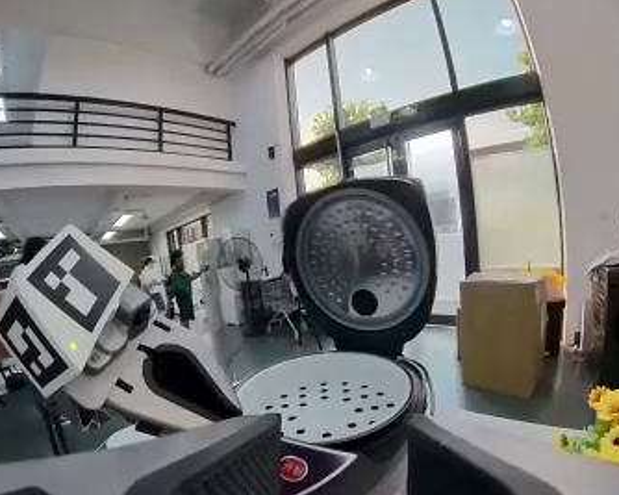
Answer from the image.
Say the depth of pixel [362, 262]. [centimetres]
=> 45.8 cm, roughly.
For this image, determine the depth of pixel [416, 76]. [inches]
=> Maybe 125.5 in.
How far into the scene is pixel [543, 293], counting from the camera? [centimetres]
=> It's 150.2 cm away.
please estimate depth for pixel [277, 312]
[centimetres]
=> That's 417.7 cm.
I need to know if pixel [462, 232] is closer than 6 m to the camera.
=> Yes.
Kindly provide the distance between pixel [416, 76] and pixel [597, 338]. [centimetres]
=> My estimate is 349.6 cm.
